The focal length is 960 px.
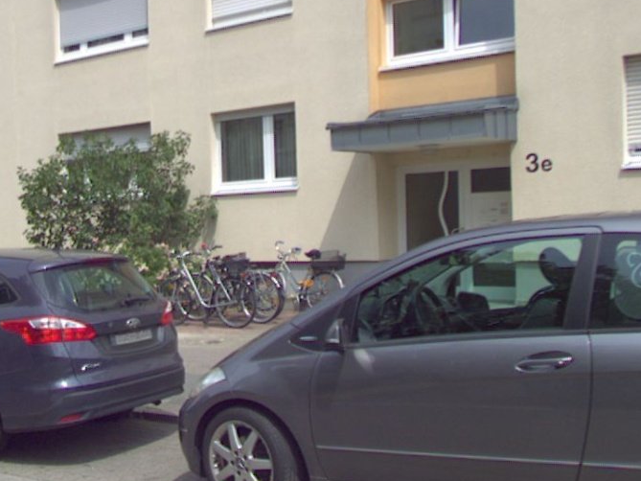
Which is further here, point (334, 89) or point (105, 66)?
point (105, 66)

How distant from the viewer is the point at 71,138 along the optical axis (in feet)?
60.3

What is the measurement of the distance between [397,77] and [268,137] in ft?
7.67

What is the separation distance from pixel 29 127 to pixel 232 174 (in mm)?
4871

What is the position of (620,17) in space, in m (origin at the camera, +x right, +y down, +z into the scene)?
(3.61, -2.70, 13.18)

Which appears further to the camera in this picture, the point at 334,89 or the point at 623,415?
the point at 334,89

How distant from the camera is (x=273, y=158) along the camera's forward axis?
16061mm

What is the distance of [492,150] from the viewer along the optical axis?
14.4m

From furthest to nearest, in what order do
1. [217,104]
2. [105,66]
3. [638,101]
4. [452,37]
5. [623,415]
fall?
[105,66]
[217,104]
[452,37]
[638,101]
[623,415]

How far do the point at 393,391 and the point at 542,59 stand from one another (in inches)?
379

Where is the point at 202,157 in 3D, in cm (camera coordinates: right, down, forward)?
(-203, -140, 1655)

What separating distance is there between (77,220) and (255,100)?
3.52 metres

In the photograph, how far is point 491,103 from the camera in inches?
562

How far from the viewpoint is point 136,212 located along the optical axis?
1499 centimetres

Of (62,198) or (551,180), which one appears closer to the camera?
(551,180)

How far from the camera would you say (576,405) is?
452cm

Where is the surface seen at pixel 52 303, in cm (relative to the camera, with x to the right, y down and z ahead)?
(-180, 42, 627)

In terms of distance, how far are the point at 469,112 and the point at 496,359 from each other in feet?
28.1

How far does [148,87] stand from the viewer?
17141mm

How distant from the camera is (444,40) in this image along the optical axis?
56.7 feet

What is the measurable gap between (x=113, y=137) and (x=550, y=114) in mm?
7982

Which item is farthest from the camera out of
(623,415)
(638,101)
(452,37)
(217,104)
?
(217,104)

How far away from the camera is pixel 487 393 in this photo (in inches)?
183
